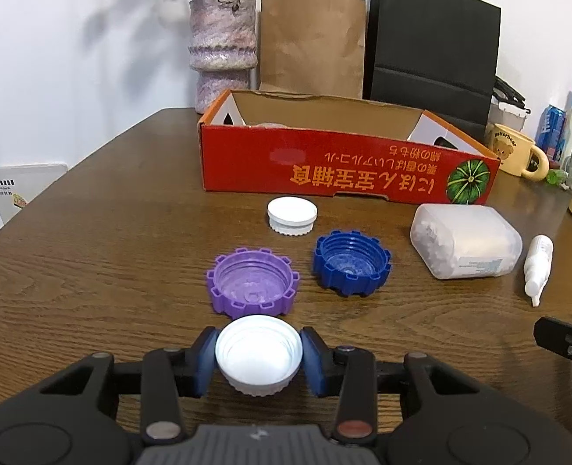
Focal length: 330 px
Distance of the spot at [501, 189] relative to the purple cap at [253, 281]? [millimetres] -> 441
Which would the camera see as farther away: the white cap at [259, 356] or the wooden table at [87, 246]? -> wooden table
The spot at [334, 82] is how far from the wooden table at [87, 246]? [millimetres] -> 516
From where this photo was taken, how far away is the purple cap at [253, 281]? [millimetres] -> 192
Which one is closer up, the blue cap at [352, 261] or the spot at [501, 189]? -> blue cap at [352, 261]
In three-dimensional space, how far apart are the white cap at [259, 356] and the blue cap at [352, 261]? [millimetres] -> 114
